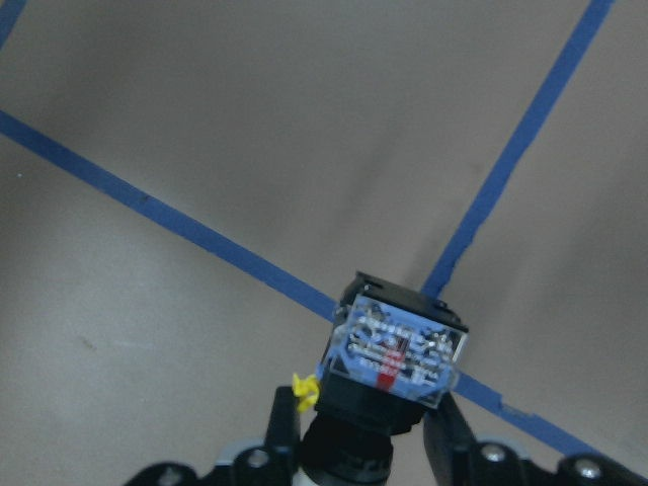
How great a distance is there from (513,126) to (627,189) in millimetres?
61

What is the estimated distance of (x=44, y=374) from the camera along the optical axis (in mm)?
223

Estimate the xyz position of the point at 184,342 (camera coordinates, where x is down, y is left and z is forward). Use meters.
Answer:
(0.047, 0.066, 0.222)

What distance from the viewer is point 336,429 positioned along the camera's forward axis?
14.1cm

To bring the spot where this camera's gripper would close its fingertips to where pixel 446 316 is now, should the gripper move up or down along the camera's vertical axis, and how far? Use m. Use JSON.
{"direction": "up", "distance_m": 0.037}

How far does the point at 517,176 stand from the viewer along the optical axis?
219mm

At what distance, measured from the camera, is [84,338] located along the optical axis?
0.223 metres

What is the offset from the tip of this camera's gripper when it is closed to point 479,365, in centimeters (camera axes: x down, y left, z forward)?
(-0.1, -6.0, 6.1)

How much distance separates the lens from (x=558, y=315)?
221 mm

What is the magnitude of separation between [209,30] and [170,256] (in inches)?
4.21

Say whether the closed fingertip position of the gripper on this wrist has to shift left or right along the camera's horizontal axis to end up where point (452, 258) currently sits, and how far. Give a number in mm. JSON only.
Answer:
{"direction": "right", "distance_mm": 47}

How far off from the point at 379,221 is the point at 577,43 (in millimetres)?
124

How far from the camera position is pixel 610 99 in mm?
218

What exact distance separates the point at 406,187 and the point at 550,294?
0.276 feet

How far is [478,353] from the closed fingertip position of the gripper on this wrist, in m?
0.086

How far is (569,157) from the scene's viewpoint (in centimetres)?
21.9

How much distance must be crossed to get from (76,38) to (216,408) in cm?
18.6

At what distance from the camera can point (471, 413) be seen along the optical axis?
0.729 ft

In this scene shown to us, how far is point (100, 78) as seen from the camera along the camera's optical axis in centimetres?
21.9

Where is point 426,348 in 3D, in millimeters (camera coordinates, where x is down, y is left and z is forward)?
(29, -28, 132)

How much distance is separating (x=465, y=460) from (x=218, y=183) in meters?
0.158

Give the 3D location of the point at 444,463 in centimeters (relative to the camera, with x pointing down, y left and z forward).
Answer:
(5.9, -3.2, 12.5)
